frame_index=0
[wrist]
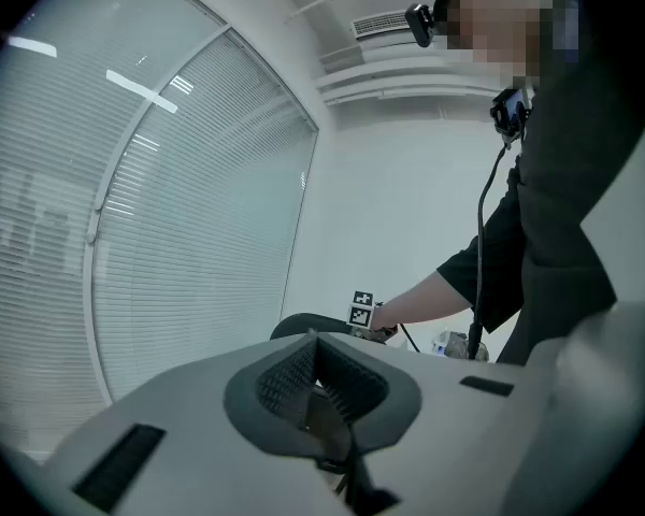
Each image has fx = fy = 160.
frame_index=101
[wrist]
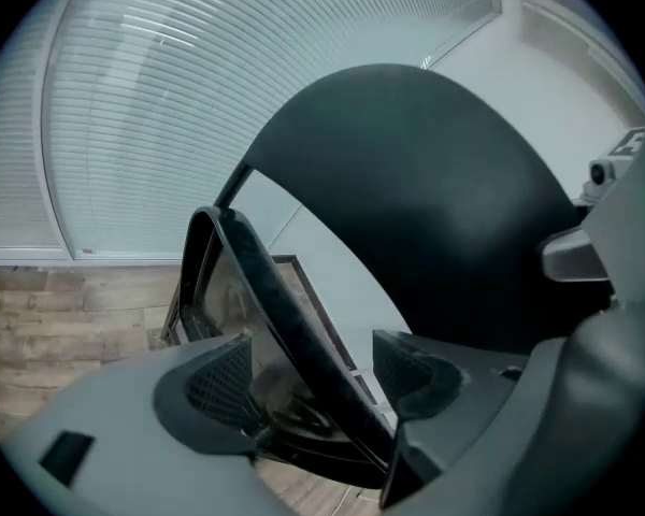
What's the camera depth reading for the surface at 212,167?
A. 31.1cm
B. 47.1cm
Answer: B.
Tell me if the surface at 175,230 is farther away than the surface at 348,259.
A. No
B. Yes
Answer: A.
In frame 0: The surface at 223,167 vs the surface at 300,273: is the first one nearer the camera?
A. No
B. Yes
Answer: B.
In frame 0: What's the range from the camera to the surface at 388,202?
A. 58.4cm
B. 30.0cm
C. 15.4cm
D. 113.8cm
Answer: D.
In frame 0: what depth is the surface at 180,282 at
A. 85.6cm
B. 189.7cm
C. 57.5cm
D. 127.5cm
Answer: C.
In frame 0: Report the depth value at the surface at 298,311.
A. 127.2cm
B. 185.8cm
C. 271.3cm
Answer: A.
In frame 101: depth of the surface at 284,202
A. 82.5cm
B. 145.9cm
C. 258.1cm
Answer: A.
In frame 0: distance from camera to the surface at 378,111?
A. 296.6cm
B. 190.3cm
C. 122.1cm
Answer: C.
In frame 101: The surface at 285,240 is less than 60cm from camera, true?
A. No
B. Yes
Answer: A.
